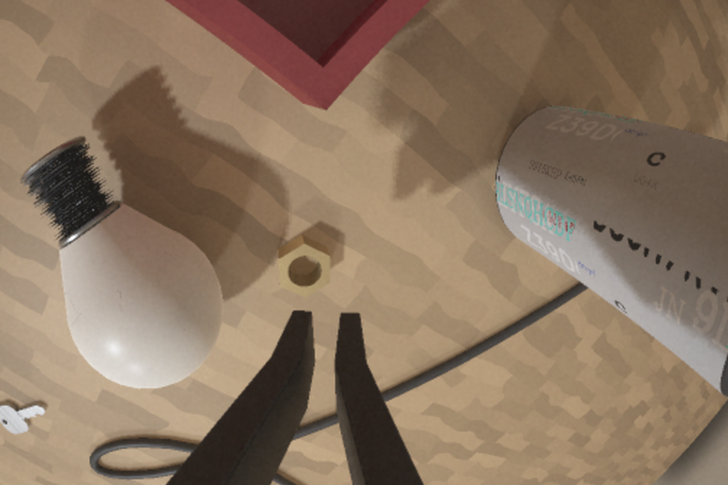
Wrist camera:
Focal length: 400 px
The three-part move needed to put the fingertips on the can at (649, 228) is 8.3 centimeters to the right, 3.5 centimeters up and 0.0 centimeters back.
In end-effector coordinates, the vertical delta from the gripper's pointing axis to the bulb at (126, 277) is 1.7 centimeters up.
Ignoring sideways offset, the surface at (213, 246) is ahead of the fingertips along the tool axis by 4.9 centimeters.
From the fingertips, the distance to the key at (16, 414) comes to 19.7 centimeters.
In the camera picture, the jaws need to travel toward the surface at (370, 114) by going up.
